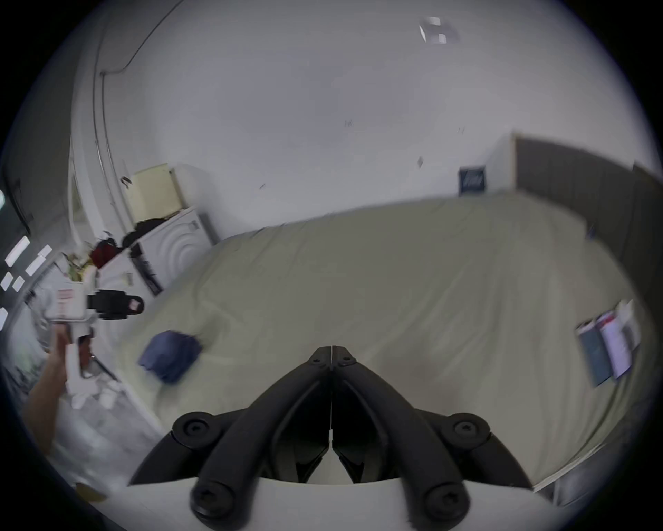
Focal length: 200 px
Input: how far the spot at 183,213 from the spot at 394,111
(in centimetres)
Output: 150.6
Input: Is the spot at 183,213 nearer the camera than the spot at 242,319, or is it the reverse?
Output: spot at 242,319
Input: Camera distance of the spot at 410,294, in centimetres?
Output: 40.4
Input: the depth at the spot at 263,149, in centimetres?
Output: 103.5
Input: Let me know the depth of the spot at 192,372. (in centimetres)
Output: 35.4
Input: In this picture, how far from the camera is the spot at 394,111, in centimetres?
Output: 77.5
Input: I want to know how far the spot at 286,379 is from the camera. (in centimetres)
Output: 7.6
